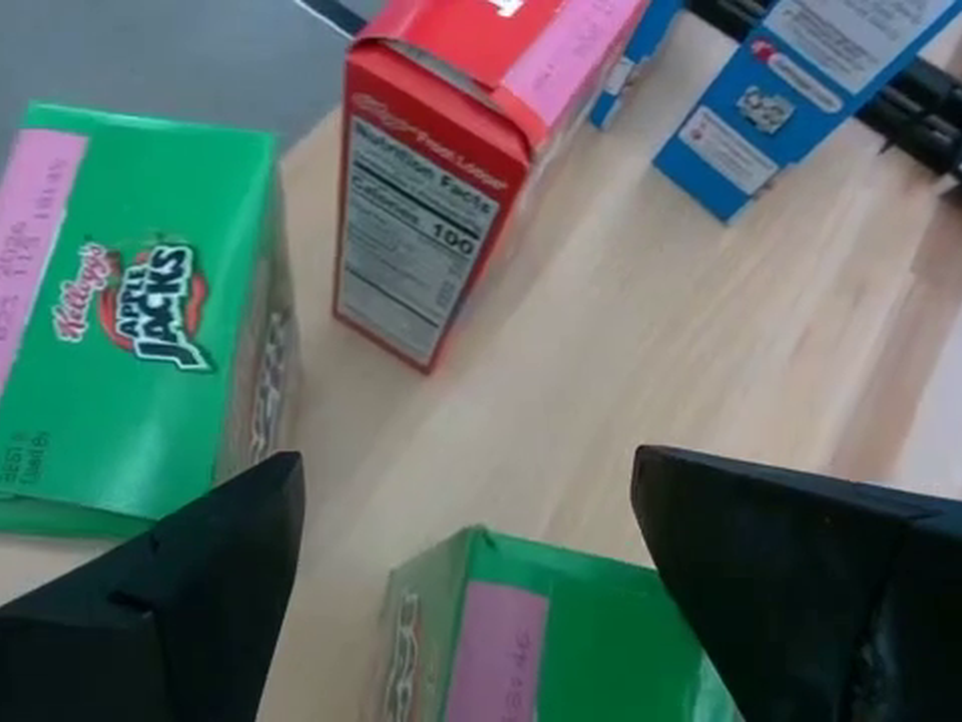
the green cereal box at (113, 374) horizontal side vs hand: Left.
